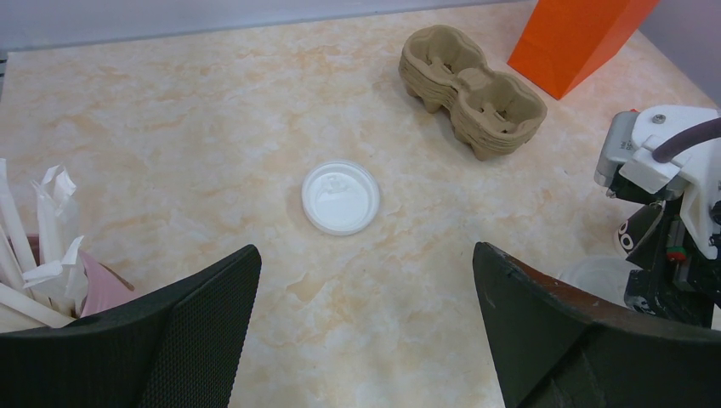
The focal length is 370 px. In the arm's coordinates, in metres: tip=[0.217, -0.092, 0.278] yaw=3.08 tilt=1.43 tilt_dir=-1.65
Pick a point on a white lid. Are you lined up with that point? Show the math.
White lid: at (341, 195)
Where the gripper would land if it went straight down: (339, 360)
Offset right in the picture ~ -0.006 m
Offset up in the picture ~ 0.185 m
Picture right, in the arm's axes = (cos(yaw), sin(yaw)) = (cos(3.08), sin(3.08)) = (-0.998, 0.062)
Picture up, in the arm's axes = (-sin(yaw), cos(yaw)) = (-0.062, -0.998)
Move = offset right * picture right + offset up * picture up = -0.006 * (-0.998, 0.062) + 0.185 * (-0.062, -0.998) = (-0.005, -0.185) m
Target = tip + move = (0.217, -0.092) + (-0.005, -0.185) = (0.212, -0.277) m
Length of the move = sqrt((-0.005)**2 + (-0.185)**2) = 0.185 m
Lined up (within 0.02 m)? 0.185 >= 0.02, so no
